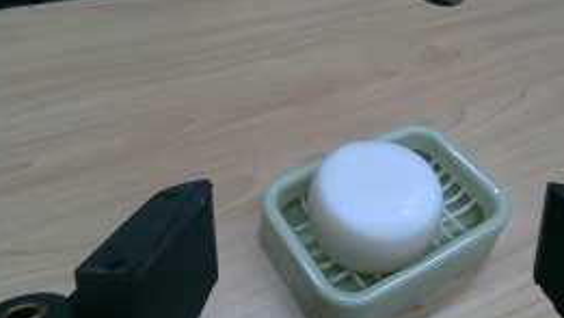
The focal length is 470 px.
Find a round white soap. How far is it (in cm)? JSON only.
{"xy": [374, 204], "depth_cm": 21.9}
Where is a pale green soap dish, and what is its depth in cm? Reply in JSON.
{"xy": [478, 234], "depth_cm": 24.0}
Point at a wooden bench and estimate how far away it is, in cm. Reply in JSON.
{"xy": [87, 109], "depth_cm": 30.9}
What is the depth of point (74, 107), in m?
0.31
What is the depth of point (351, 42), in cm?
39.1
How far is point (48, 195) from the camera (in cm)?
26.4
